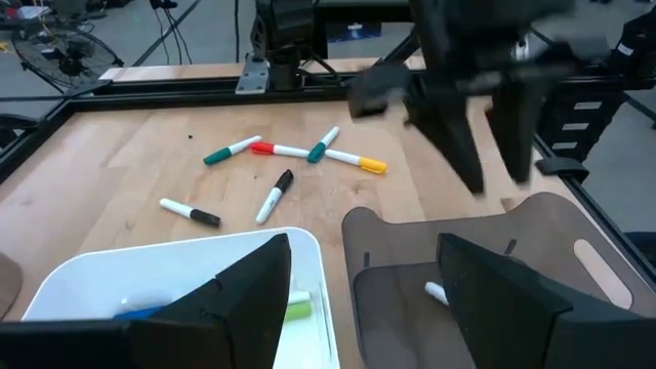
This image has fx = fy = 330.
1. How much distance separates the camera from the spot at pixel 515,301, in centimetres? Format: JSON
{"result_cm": 6.7}
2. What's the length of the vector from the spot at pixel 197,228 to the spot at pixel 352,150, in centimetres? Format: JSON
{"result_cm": 22.6}
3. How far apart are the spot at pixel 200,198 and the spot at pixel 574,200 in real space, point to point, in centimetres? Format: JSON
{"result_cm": 44.6}
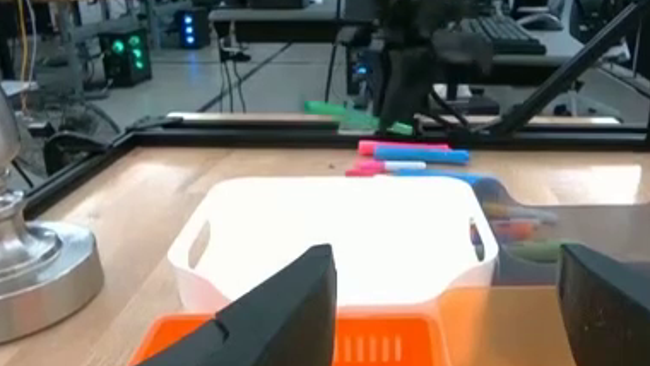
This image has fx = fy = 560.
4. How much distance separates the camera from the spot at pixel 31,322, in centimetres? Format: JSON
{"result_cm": 40.5}
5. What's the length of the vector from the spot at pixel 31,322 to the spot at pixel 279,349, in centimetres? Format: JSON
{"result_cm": 39.1}
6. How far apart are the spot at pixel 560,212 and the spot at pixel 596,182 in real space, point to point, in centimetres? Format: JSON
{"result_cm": 22.6}
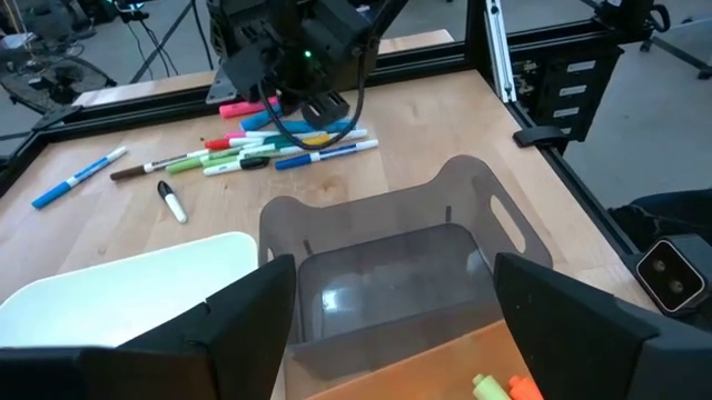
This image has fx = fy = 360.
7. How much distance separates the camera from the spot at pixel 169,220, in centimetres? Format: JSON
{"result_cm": 42.5}
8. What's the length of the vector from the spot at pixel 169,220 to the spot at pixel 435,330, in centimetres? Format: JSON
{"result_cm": 33.9}
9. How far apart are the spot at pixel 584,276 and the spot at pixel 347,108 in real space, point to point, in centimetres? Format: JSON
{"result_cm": 29.9}
